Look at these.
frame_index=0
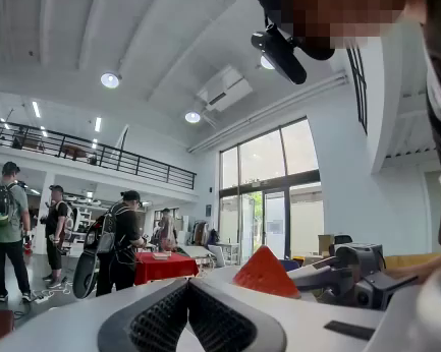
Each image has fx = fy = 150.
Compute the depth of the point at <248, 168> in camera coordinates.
~5.34 meters
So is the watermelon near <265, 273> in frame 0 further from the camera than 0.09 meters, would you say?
yes
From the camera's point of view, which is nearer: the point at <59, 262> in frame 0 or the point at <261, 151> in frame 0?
the point at <59, 262> in frame 0
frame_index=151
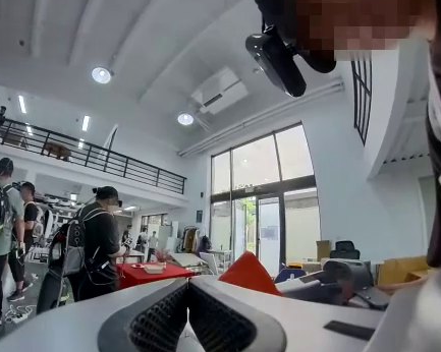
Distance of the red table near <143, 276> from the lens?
~1.05 meters
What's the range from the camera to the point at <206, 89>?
~4.47 meters
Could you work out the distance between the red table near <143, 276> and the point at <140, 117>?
~5.84 meters
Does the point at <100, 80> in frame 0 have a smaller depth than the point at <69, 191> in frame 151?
no
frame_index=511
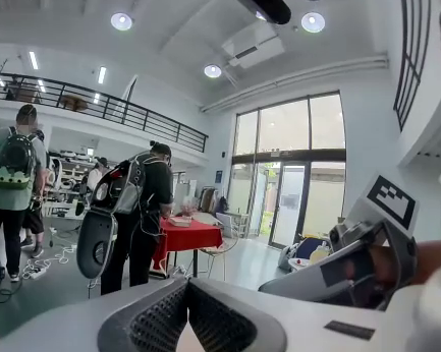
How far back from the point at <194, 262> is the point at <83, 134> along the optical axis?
~1.67 meters
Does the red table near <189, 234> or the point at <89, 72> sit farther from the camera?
the point at <89, 72>
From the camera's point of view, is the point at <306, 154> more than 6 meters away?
no
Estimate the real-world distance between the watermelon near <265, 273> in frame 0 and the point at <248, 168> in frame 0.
~5.27 meters
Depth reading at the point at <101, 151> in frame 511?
~4.54 meters
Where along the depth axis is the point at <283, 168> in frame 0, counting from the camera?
~4.54 meters
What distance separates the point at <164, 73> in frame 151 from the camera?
~4.38 meters
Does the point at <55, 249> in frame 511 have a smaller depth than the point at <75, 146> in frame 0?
yes
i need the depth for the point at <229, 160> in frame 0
~6.03 meters
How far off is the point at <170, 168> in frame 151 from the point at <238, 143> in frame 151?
~2.77 meters
